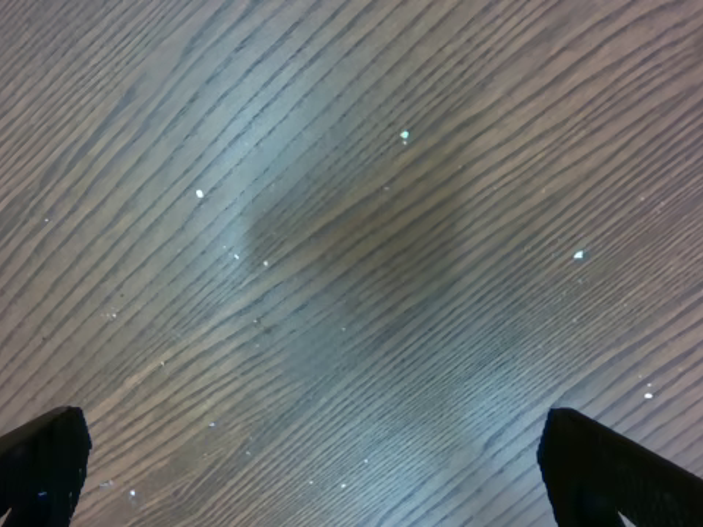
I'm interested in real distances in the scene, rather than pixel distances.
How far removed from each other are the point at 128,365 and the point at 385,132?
0.200 metres

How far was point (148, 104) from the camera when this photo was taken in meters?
0.245

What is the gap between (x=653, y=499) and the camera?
0.068m

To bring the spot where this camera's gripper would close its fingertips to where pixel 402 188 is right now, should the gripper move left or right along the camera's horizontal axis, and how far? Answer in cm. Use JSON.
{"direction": "right", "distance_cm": 3.6}

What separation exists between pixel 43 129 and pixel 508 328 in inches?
11.16

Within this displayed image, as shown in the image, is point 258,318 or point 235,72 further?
point 258,318

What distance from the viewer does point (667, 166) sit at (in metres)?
0.271

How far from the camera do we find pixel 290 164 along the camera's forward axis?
256 mm

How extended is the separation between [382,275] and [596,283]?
0.396 ft

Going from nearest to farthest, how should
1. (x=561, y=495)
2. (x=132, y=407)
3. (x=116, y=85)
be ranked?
(x=561, y=495) < (x=116, y=85) < (x=132, y=407)

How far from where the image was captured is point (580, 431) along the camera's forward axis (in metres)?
0.086

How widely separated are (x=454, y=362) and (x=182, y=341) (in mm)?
160

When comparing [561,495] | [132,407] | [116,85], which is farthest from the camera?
[132,407]

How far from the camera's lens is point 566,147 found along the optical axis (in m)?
0.266

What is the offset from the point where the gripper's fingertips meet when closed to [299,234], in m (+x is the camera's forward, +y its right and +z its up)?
(0.169, -0.020, 0.050)

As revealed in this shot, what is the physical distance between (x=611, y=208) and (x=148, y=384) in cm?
28.2

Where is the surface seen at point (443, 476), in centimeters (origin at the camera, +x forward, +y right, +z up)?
(29.8, 5.5, -13.1)

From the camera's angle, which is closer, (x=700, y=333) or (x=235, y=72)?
(x=235, y=72)

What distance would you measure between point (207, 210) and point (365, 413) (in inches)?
5.95

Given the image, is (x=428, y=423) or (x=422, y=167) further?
(x=428, y=423)

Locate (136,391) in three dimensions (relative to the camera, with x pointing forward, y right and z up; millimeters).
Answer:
(274, -129, -77)

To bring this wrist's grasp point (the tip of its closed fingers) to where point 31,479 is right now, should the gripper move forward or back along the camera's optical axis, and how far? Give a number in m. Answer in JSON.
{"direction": "back", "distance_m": 0.021}

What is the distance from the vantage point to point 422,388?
11.27 inches

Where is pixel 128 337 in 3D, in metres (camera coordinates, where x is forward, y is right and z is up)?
(0.268, -0.131, -0.043)

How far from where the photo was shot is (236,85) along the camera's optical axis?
9.71 inches

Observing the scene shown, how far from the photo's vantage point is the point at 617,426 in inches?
11.78

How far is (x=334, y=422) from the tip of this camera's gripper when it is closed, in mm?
201
